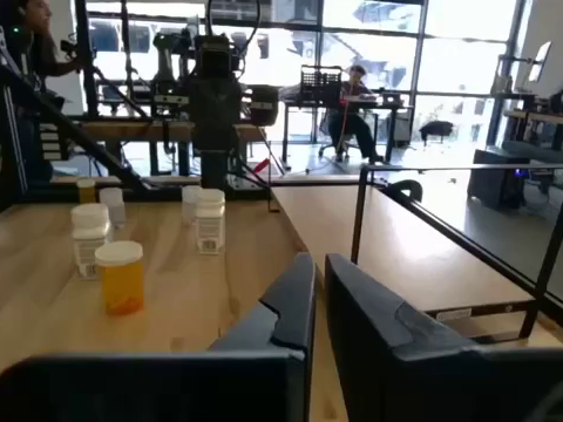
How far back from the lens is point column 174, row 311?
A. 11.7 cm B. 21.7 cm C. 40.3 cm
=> C. 40.3 cm
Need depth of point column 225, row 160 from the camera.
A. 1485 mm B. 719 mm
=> B. 719 mm
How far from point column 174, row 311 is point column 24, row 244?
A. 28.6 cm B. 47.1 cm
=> A. 28.6 cm
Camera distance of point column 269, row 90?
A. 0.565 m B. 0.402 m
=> A. 0.565 m
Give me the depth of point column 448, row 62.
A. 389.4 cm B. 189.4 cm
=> A. 389.4 cm
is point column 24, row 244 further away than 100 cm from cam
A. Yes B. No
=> B. No
